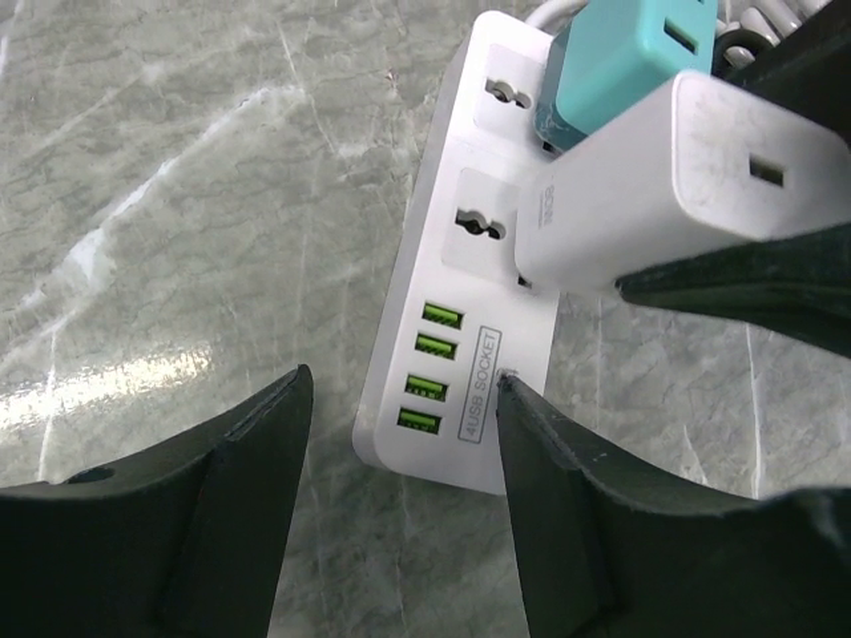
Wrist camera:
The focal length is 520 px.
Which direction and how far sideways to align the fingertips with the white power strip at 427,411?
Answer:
7 millimetres right.
